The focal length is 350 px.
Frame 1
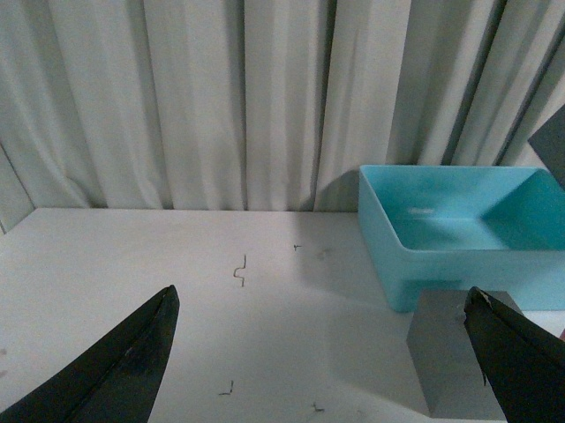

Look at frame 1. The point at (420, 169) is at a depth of 0.580 meters.
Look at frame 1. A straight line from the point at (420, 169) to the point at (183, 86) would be 0.394 meters long.
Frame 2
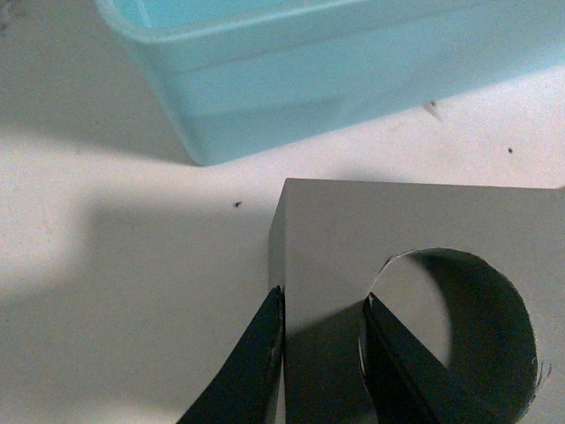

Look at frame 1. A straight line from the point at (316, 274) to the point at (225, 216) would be 0.215 meters long.
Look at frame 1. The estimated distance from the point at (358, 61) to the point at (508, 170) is 0.323 meters.
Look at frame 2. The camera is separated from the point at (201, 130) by 0.141 meters.
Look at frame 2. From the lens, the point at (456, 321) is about 0.110 meters away.
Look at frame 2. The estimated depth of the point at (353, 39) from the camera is 0.112 meters.
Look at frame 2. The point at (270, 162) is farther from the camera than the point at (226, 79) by 0.081 meters.
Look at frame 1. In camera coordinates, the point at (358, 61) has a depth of 0.482 meters.
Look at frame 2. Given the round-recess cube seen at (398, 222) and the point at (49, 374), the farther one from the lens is the point at (49, 374).
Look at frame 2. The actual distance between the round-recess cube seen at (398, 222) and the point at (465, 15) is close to 0.083 meters.
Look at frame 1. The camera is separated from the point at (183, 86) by 0.505 meters.
